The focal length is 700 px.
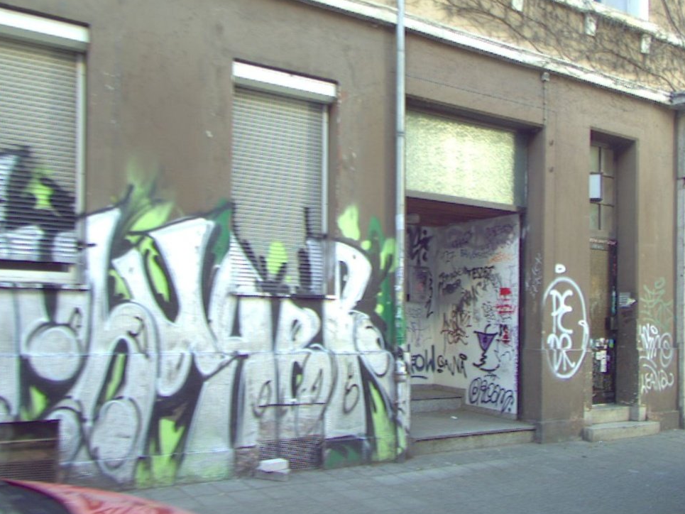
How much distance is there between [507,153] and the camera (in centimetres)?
915

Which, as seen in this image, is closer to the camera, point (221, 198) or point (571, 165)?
point (221, 198)

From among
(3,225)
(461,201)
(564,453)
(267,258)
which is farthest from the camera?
(461,201)

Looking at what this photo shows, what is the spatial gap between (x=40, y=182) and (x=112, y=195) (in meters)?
0.58

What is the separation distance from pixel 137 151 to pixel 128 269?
956 mm

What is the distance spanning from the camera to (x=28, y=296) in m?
5.26

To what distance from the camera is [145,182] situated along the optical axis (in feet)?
19.2

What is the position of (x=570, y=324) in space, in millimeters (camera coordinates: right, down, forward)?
(2854, 833, 9100)

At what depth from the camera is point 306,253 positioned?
276 inches

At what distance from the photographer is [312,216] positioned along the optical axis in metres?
7.09

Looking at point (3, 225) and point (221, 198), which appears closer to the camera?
point (3, 225)

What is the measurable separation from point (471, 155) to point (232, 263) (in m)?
3.53

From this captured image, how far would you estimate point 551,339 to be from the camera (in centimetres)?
885

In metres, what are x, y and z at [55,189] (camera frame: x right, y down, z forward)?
(-2.38, -0.54, 5.63)

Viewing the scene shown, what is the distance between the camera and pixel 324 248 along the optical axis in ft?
23.2

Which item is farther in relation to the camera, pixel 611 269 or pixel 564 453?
pixel 611 269

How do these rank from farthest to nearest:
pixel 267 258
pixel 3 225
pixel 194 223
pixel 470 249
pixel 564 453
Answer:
1. pixel 470 249
2. pixel 564 453
3. pixel 267 258
4. pixel 194 223
5. pixel 3 225

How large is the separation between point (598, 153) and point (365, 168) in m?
4.71

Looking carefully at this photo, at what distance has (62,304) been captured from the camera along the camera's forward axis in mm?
5395

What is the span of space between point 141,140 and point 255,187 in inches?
48.8

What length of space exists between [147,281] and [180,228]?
0.55 meters

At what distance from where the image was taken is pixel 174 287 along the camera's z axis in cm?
599

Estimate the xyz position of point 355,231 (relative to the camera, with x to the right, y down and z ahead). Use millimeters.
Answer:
(112, -245, 7174)
